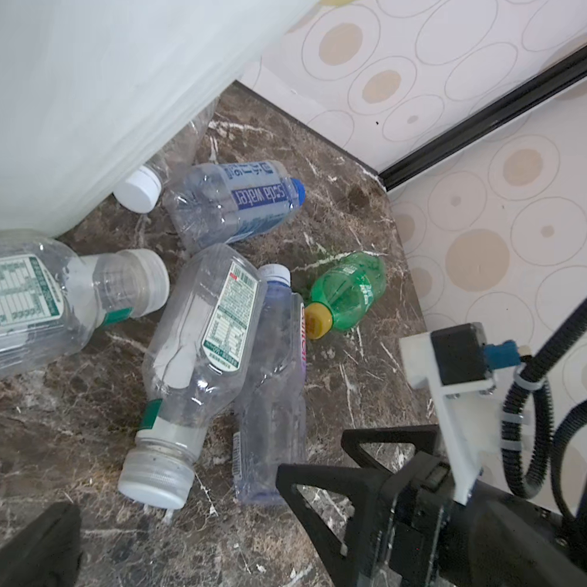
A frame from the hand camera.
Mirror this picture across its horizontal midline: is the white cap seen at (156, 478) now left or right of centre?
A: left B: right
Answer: A
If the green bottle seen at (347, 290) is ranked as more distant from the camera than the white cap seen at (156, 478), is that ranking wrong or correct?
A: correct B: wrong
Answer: A
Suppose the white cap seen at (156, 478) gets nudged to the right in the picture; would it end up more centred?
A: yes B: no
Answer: A
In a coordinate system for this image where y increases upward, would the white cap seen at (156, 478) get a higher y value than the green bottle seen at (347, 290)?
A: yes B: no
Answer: B
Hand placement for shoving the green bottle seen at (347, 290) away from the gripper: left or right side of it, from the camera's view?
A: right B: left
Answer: B
